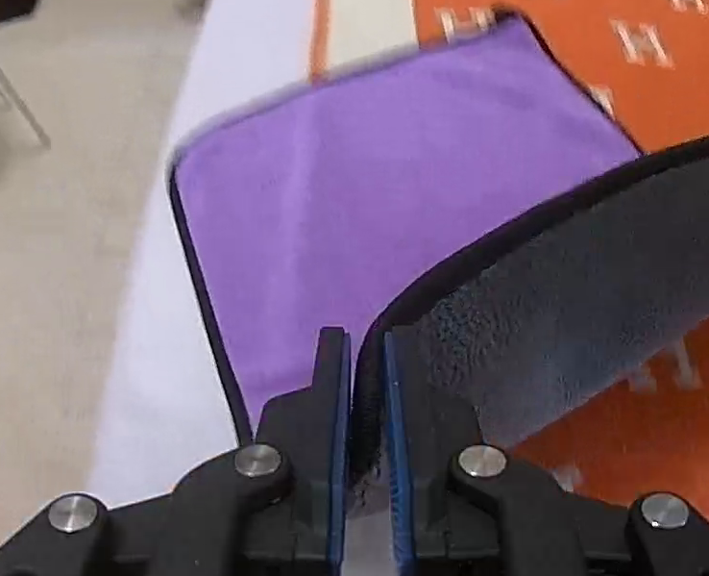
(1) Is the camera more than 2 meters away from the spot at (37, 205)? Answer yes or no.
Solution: no
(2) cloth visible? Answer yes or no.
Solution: yes
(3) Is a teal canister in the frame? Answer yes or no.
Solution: no
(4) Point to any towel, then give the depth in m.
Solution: (378, 171), 0.347 meters
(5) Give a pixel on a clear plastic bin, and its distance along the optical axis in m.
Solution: not in this picture
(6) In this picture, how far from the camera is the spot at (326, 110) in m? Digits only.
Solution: 0.370
